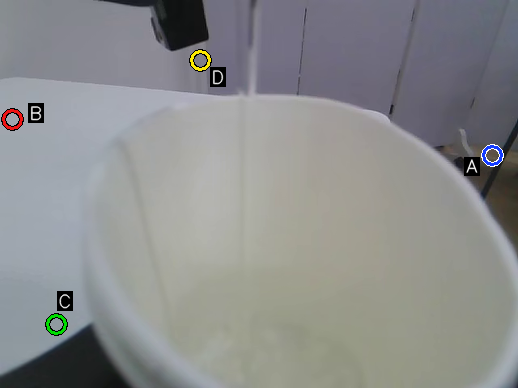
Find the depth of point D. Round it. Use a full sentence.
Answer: The camera sees point D at a depth of 150 cm.
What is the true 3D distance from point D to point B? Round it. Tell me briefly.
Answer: Straight-line distance, point D to point B: 108 cm.
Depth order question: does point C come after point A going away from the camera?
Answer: no
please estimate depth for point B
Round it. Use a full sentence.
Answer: In camera coordinates, point B has a depth of 49 cm.
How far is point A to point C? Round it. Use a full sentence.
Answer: Going straight from point A to point C covers 229 cm.
